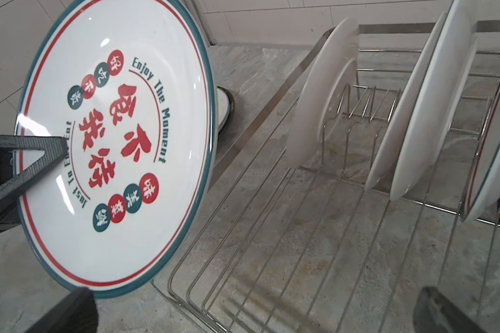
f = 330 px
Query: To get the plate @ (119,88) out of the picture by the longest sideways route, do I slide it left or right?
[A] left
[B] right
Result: B
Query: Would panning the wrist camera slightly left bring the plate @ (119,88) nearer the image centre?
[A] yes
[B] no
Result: A
